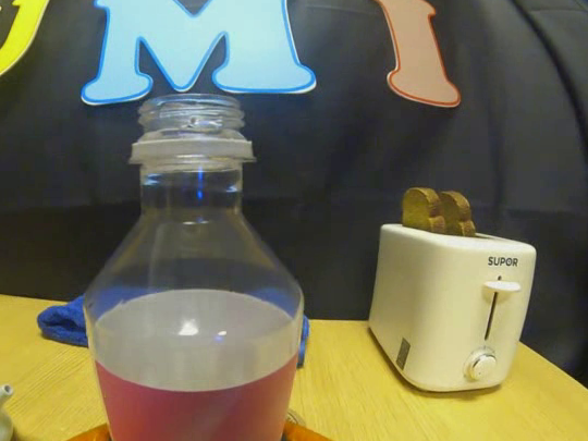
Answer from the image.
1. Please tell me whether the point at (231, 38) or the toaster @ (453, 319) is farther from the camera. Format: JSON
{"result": "point at (231, 38)"}
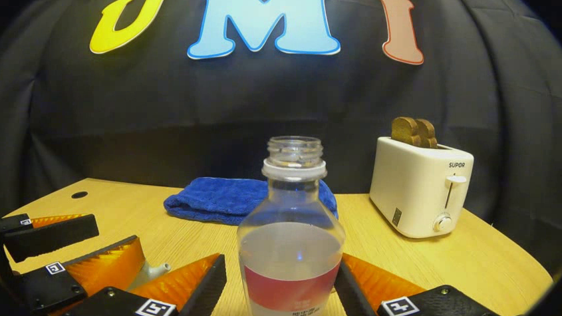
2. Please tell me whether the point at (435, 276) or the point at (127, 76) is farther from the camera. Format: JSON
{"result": "point at (127, 76)"}
